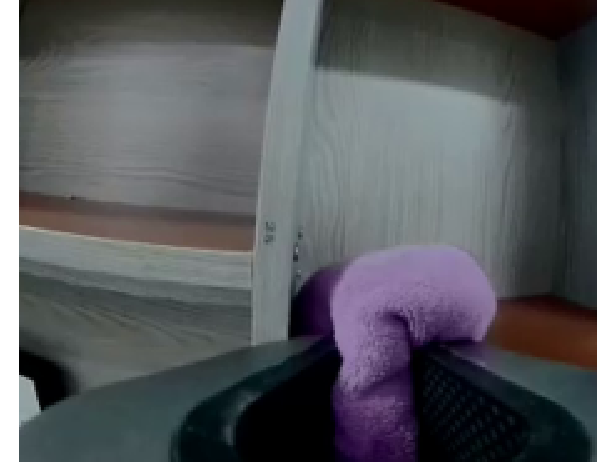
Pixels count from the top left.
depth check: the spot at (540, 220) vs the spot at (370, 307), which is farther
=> spot at (540, 220)
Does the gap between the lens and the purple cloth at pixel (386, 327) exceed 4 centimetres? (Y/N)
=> Y
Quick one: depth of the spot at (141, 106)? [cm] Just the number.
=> 21.6
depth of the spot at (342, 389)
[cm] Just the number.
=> 9.0
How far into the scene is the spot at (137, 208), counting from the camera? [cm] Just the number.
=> 21.8
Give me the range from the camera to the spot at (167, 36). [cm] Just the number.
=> 20.8
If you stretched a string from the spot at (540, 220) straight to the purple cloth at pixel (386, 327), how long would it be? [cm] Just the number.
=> 24.2
